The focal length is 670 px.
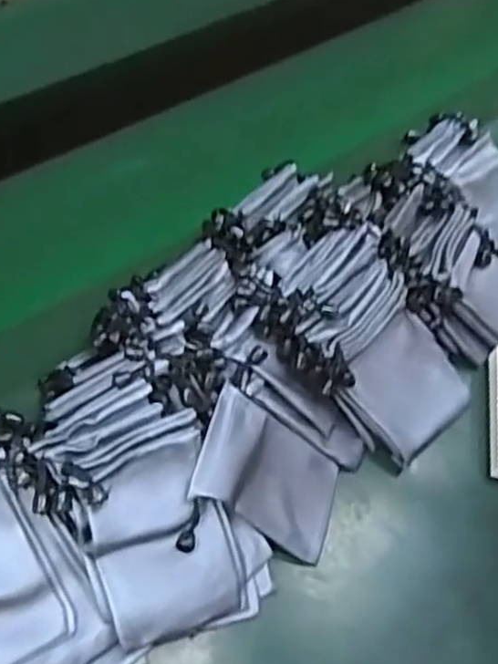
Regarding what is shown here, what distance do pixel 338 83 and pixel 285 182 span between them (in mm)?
286

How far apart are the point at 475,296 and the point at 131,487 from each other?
326 mm

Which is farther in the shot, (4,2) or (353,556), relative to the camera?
(4,2)

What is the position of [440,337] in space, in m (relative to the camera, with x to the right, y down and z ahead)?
(0.144, 0.006, 0.540)

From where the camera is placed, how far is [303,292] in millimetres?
461

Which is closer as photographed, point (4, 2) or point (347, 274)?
point (347, 274)

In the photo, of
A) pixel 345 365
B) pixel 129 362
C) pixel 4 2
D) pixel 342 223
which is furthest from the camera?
pixel 4 2

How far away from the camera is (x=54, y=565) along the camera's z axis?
0.36 metres

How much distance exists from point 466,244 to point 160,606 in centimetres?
37.0

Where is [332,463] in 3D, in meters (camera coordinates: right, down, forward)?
(0.055, 0.091, 0.471)

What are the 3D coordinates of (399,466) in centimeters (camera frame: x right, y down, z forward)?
(10.2, 9.5, 48.7)

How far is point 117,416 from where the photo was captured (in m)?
0.40

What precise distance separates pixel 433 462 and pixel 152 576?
0.22 meters

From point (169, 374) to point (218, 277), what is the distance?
97mm

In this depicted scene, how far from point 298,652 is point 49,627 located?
149 millimetres

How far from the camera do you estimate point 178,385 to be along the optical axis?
0.43 metres

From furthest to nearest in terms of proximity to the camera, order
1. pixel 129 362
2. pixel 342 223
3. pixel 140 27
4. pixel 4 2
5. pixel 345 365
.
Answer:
pixel 140 27 > pixel 4 2 > pixel 342 223 > pixel 345 365 > pixel 129 362

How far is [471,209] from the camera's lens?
23.19 inches

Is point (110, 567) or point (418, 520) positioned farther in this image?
point (418, 520)

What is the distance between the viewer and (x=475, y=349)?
548 mm

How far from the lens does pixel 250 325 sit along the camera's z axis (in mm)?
466

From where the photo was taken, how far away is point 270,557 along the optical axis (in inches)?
16.60

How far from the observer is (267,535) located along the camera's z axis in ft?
1.39
